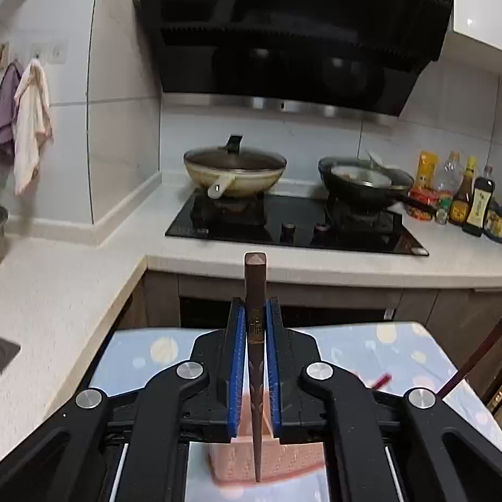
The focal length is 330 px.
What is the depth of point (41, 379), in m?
0.375
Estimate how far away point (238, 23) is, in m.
0.808
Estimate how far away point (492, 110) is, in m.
1.159
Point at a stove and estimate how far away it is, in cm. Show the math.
Pixel: (264, 219)
Edges: (179, 212), (405, 228)
Apparent size = sqrt((405 - 179)**2 + (228 - 212)**2) = 227 px
Real size ~ 72.7 cm
Depth = focal length * real size / apparent size = 330 * 72.7 / 227 = 105.7 cm
